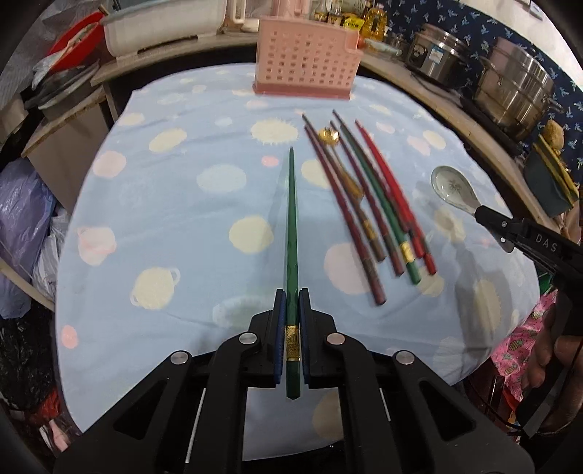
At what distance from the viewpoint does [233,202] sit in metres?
0.193

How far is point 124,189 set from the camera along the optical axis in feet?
0.602

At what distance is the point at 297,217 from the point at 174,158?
6.10 inches

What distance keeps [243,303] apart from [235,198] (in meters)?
0.096

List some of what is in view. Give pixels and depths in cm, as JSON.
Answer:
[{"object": "basket", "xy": [306, 61], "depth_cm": 28.9}]

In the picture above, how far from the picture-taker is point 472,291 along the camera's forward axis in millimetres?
176

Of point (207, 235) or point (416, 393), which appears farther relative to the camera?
point (207, 235)

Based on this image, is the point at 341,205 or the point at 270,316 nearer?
the point at 270,316

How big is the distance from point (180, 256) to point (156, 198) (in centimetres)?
7.2

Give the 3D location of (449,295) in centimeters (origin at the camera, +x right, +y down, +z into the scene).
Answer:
(14.9, 5.6, 17.0)

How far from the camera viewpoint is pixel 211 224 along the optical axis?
0.583 ft

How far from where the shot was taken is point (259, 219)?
7.38 inches

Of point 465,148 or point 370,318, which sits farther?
point 465,148

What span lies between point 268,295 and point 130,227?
0.138 metres

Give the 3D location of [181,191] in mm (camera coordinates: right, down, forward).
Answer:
(-105, -43, 192)

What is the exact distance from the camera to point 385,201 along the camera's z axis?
0.217m

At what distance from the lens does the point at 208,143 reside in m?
0.236

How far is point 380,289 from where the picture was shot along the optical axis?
163mm
